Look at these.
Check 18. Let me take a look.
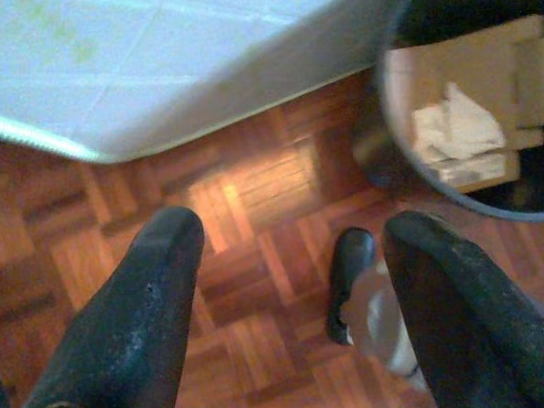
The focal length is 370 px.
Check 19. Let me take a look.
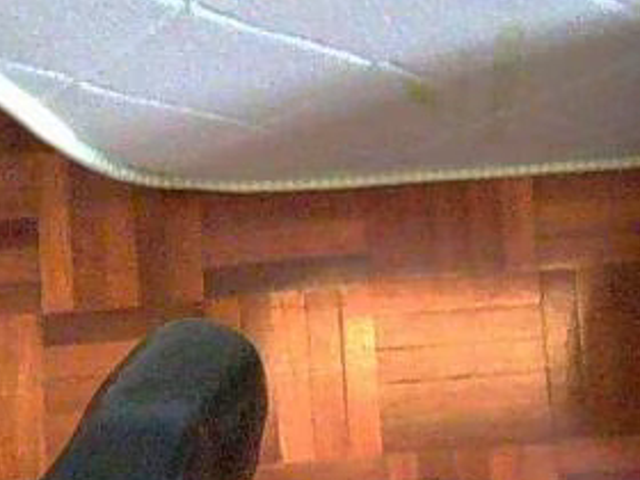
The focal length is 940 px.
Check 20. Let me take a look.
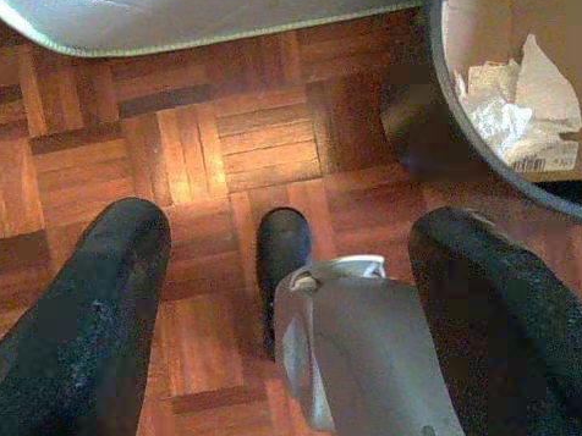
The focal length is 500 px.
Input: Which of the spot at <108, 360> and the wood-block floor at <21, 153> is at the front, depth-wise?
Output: the spot at <108, 360>
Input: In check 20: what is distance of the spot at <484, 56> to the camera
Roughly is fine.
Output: around 47 cm
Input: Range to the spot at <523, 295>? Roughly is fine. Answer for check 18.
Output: around 7 cm
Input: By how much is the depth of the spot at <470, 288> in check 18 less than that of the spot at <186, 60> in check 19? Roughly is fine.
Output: 39 cm
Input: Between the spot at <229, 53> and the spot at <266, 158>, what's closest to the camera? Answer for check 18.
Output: the spot at <229, 53>
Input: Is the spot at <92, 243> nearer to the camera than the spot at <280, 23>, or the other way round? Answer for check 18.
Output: the spot at <280, 23>
